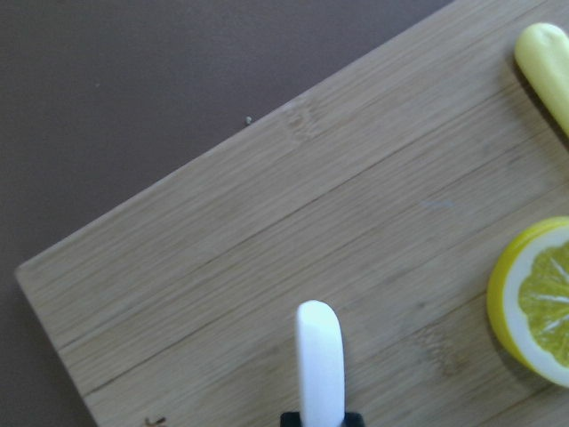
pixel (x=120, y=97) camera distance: 8in
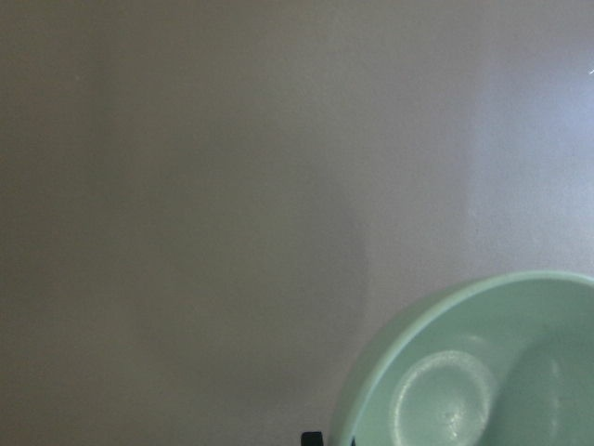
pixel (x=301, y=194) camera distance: 10in
